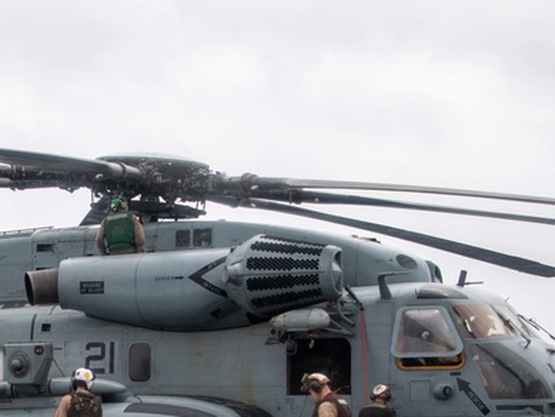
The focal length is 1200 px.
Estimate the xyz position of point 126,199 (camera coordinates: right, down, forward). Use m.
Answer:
(-2.31, -0.15, 18.28)

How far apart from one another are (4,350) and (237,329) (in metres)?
3.80

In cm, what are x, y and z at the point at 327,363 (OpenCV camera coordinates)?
(73, 226, 1760)

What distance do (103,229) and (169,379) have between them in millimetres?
2516

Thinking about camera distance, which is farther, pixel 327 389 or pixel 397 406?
pixel 397 406

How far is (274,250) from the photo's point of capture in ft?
56.9

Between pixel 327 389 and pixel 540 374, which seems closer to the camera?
pixel 327 389

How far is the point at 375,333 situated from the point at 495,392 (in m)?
1.81

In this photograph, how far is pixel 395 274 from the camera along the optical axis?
59.2 ft

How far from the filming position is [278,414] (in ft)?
57.9

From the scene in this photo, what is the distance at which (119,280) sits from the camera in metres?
17.9

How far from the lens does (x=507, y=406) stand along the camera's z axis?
54.7 feet

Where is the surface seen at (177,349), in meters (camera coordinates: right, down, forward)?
(-1.51, 2.15, 18.21)

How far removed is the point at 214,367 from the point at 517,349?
171 inches

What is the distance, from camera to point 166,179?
17.7m

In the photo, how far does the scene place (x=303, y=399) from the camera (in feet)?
57.6

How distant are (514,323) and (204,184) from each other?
16.0 ft

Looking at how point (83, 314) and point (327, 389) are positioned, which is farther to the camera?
point (83, 314)

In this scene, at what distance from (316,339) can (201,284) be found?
1.84m

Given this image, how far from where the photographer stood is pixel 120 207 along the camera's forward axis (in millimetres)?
18162

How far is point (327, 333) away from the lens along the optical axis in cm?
1741
